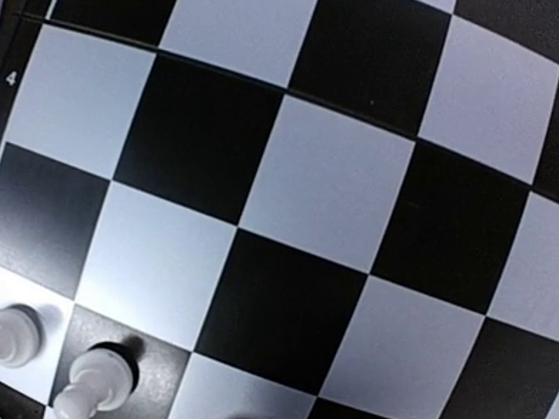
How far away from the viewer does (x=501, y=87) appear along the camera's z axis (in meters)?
0.11

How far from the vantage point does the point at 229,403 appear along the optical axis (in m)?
0.11

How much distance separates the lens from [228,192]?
108 mm

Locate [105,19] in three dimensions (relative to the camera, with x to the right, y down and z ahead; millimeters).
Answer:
(-42, -47, 107)

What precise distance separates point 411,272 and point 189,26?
76 mm

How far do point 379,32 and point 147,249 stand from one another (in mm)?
74

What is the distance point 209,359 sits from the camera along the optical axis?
110 mm

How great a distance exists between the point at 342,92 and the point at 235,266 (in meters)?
0.05

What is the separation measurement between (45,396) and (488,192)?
12.2 centimetres

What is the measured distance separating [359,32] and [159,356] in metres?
0.09

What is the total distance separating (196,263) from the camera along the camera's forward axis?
109mm

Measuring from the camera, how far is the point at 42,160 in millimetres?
108

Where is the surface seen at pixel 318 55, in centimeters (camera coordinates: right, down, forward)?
(0.9, -3.5, 10.6)

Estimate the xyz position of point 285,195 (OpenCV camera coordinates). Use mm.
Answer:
(1, -3, 108)

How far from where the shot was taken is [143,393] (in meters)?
0.11

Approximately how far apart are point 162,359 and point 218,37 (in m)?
0.08

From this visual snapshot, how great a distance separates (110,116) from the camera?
10.8 cm

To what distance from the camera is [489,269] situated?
0.11 m
